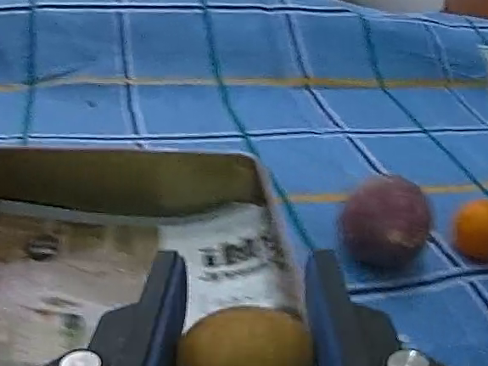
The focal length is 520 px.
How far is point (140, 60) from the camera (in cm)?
42.8
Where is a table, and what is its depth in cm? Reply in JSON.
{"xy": [174, 55], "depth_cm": 43.7}
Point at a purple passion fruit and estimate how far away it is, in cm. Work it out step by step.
Position in the image: (384, 222)
Opposite edges: (363, 267), (407, 180)
Apparent span = sqrt((407 - 363)^2 + (267 - 180)^2) = 97 px
Physical span ≈ 5.0 cm
Distance = focal length * physical span / apparent span = 520 * 5.0 / 97 = 26.8 cm
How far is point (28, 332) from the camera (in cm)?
20.0
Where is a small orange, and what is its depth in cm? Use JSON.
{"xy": [483, 228], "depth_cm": 27.0}
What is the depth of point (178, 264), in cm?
11.4
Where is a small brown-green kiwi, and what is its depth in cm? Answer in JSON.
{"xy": [245, 365], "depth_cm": 9.0}
